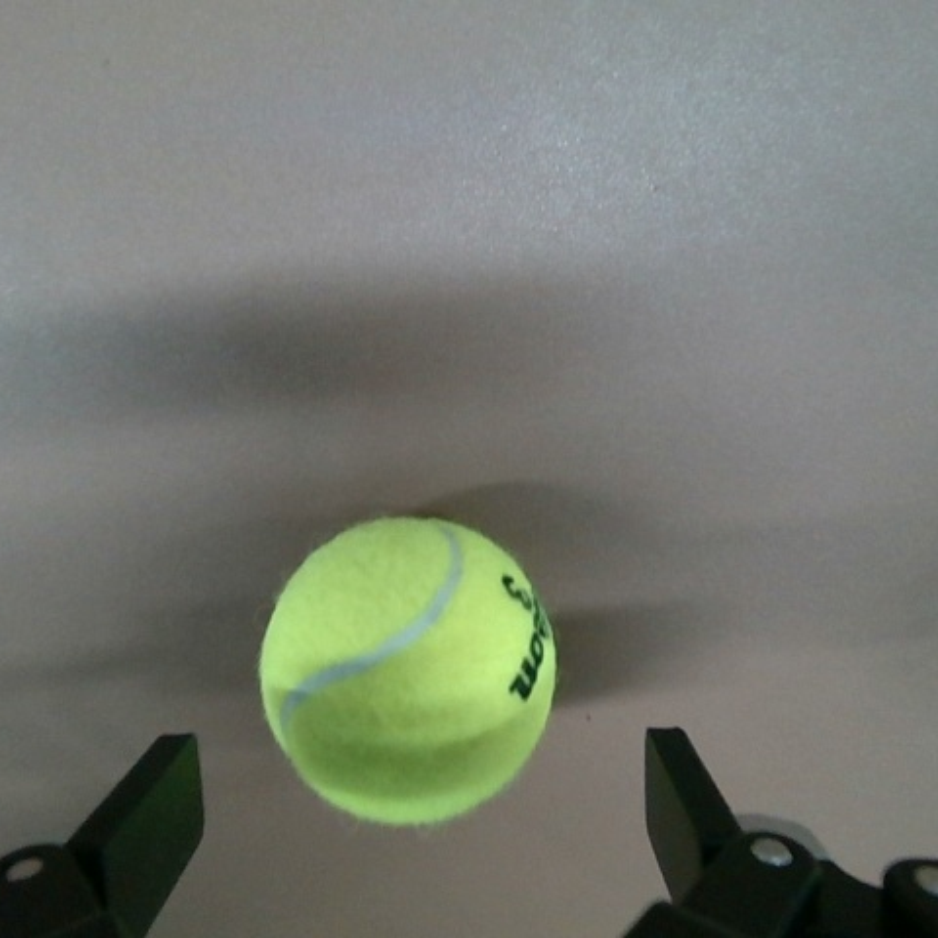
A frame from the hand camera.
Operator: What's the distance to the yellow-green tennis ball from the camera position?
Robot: I'd estimate 5.6in.
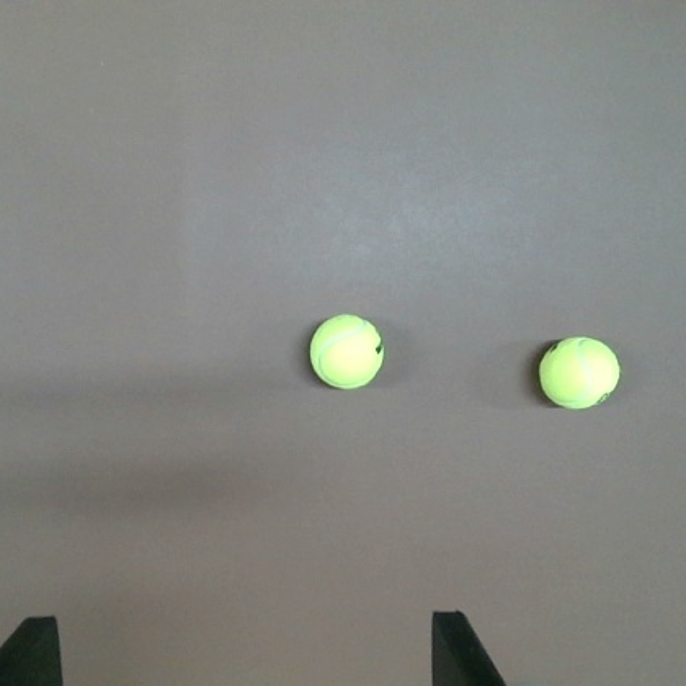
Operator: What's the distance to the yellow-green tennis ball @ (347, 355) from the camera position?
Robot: I'd estimate 21.8in.
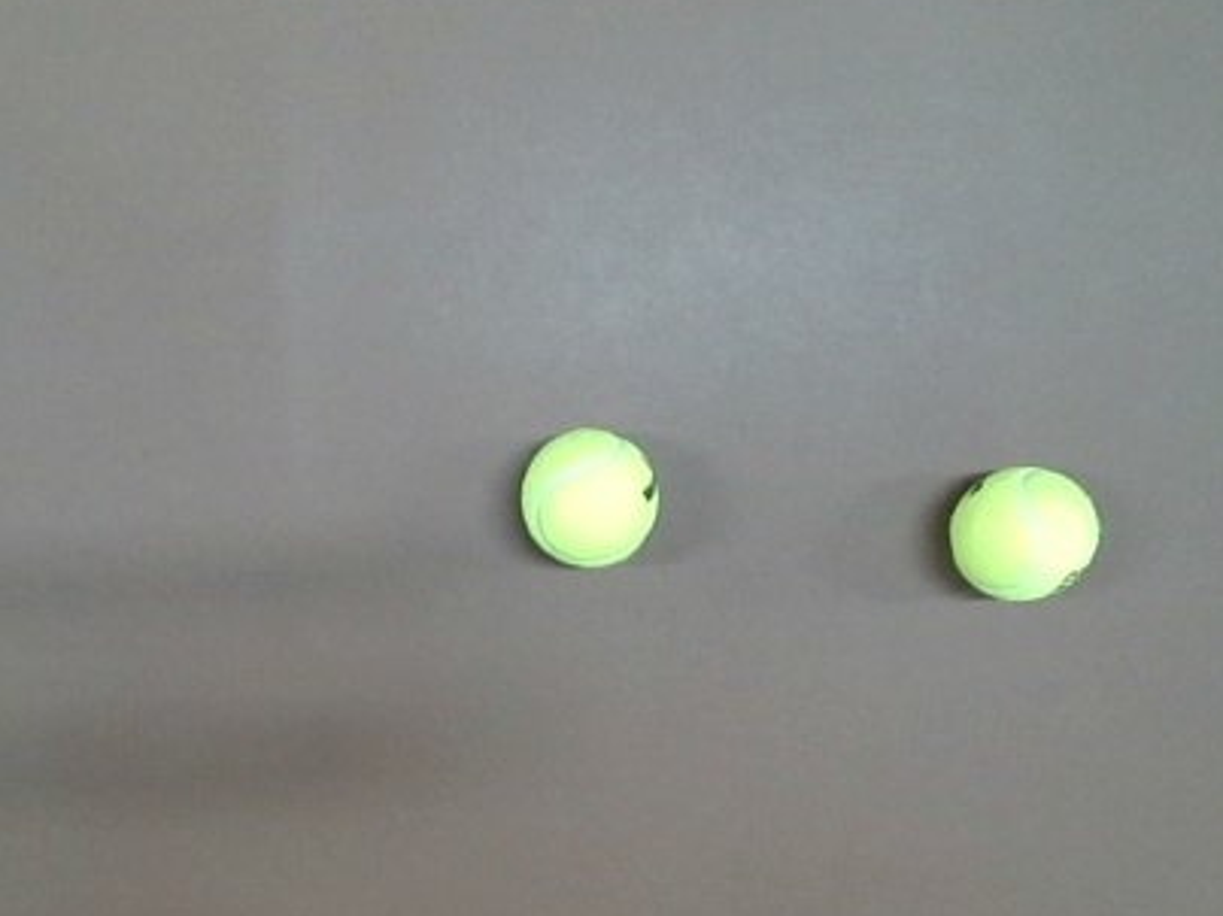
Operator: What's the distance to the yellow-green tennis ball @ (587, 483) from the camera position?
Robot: I'd estimate 21.7in.
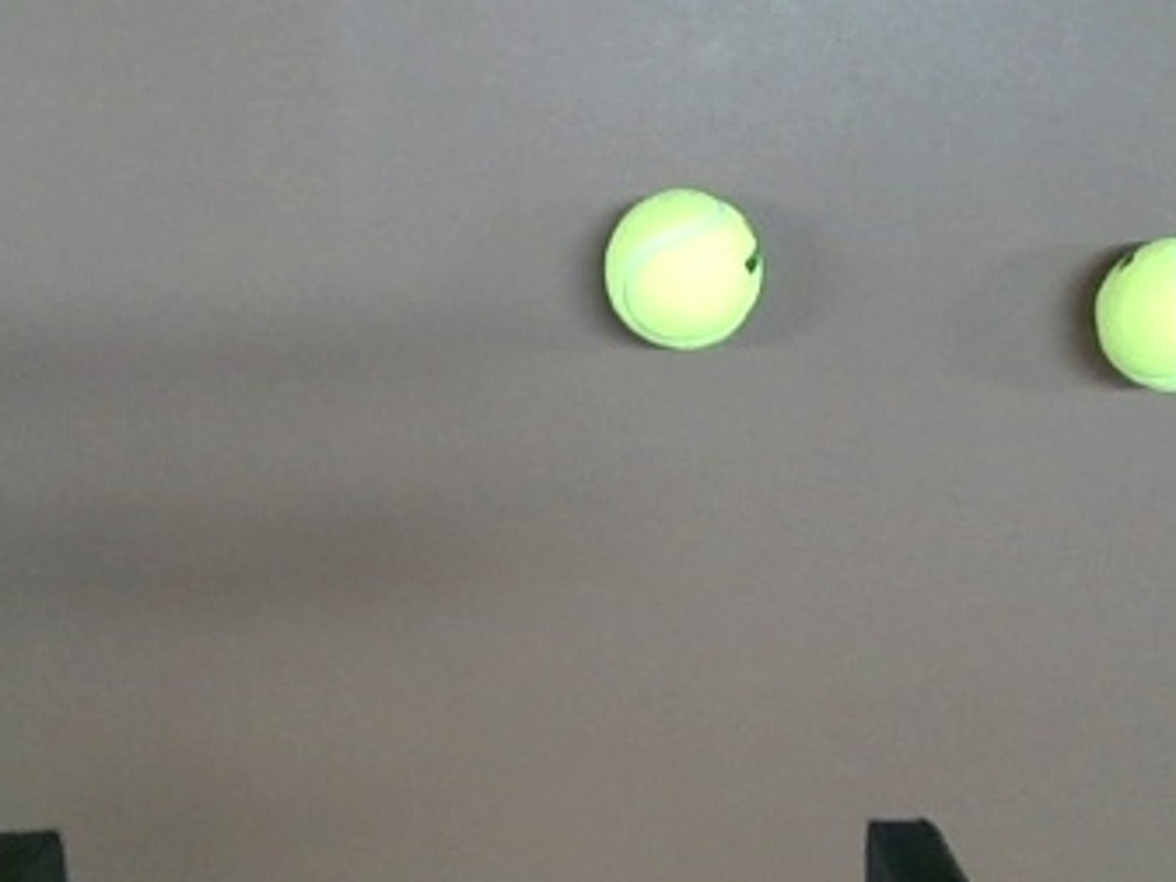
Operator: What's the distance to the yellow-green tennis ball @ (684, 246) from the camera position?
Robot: I'd estimate 21.9in.
